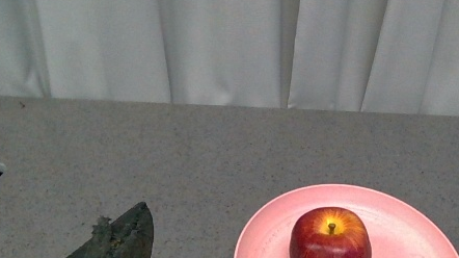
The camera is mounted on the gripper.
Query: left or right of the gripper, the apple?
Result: The side of the gripper that the apple is on is the right.
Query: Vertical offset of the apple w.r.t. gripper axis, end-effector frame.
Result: The gripper's vertical error to the apple, expressed in its own frame, is 19.6 centimetres down.
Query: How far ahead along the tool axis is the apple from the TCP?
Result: To be level with the apple, the gripper must still advance 19.1 centimetres.
